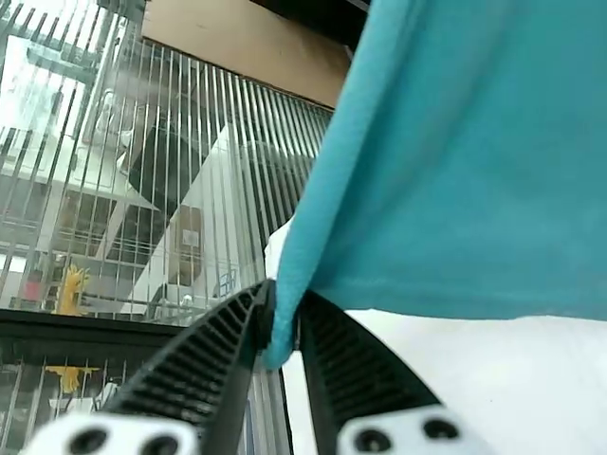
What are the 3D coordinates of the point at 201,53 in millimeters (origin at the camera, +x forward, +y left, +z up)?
(1145, 271, 465)

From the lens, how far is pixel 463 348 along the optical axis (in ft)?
1.335

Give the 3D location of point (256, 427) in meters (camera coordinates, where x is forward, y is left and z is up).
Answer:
(0.670, 0.073, -0.310)

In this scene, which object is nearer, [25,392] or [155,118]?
[25,392]

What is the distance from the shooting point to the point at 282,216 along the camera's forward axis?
38.67 inches

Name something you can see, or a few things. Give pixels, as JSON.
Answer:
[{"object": "shirt", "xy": [455, 171]}]

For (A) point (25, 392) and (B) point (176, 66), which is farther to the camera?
(B) point (176, 66)

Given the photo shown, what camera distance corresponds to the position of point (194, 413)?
0.264 ft

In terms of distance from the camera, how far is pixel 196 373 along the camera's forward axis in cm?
9.1

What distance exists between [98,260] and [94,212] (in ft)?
0.313

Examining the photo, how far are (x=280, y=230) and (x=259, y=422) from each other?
0.310 metres

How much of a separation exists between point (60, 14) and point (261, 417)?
1.008m

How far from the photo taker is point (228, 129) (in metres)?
1.071

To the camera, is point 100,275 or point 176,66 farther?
point 176,66

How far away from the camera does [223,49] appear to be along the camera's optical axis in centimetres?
121.8

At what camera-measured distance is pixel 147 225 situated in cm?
77.2

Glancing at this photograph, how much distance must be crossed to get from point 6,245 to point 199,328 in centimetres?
64.2

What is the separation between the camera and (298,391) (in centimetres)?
60.9
